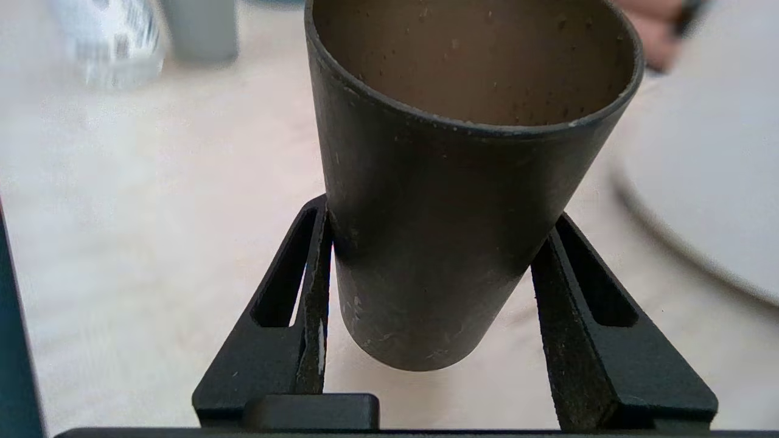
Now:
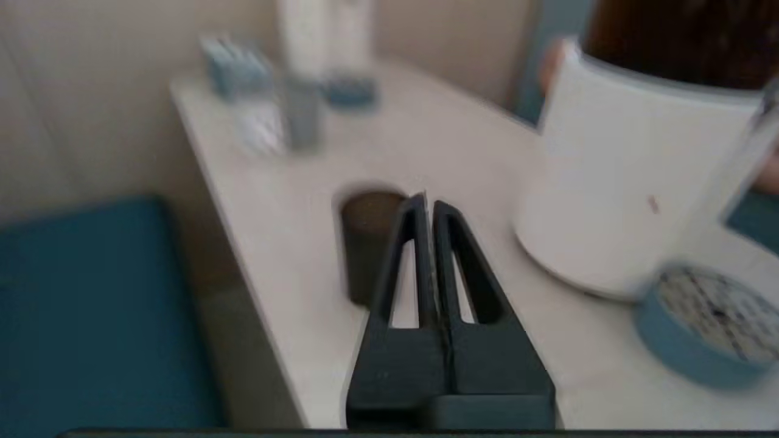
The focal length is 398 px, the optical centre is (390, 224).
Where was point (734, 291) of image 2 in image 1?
out of view
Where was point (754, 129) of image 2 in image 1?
out of view
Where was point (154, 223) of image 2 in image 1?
out of view
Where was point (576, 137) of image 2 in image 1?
out of view
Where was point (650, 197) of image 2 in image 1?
out of view
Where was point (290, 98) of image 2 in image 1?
out of view
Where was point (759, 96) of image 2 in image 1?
out of view
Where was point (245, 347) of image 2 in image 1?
hidden
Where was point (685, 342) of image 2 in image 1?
out of view
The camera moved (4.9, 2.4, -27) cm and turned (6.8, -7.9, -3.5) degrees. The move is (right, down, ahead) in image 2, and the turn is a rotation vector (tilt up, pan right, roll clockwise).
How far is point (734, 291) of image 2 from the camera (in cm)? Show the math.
In image 1: out of view, so can't triangulate
Depth ≈ 40.3 cm
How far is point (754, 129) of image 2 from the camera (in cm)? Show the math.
In image 1: out of view, so can't triangulate
Depth ≈ 33.2 cm
